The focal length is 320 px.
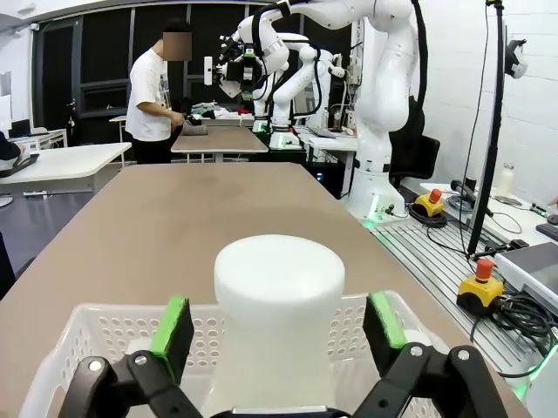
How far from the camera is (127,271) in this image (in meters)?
0.407

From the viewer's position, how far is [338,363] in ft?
0.907

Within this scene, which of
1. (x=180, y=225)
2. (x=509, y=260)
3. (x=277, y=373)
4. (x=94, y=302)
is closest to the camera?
(x=277, y=373)

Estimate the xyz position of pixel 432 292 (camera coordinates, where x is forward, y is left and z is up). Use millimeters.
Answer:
(622, -341, -171)

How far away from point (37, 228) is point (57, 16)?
3370 millimetres

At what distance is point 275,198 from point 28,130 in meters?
3.997

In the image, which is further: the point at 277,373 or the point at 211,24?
the point at 211,24

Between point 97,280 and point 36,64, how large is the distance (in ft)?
17.312

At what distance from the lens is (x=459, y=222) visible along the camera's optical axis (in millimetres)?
975

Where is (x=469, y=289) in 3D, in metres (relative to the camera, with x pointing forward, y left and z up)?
(0.550, -0.394, -0.154)

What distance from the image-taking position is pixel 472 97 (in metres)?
2.515

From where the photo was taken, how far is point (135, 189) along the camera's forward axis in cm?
74.9

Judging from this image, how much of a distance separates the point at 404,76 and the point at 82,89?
4.763 metres

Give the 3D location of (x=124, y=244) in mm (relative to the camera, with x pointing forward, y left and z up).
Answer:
(478, 253, -49)

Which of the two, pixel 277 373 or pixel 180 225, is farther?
pixel 180 225

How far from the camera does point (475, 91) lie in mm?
2470

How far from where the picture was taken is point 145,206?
0.641m

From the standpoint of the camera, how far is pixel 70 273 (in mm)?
383

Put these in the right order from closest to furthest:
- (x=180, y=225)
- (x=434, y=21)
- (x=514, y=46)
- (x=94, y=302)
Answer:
1. (x=94, y=302)
2. (x=180, y=225)
3. (x=514, y=46)
4. (x=434, y=21)

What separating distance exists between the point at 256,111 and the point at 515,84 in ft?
7.827

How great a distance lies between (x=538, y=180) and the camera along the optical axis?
6.221ft

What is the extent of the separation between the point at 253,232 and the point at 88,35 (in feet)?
16.069

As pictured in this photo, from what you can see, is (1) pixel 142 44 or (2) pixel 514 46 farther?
(1) pixel 142 44
